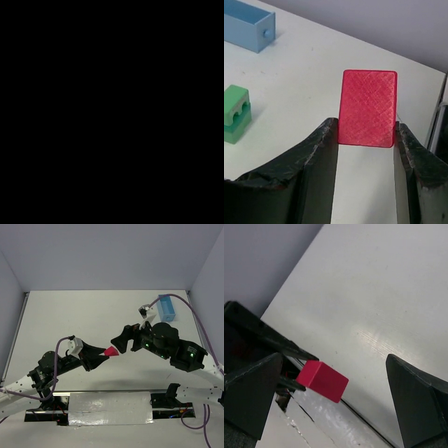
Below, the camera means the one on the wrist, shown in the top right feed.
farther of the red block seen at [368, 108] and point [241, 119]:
point [241, 119]
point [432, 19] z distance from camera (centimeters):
68
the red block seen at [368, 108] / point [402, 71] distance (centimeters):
57
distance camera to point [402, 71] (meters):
0.68
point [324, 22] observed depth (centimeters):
83
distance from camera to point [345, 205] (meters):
0.42
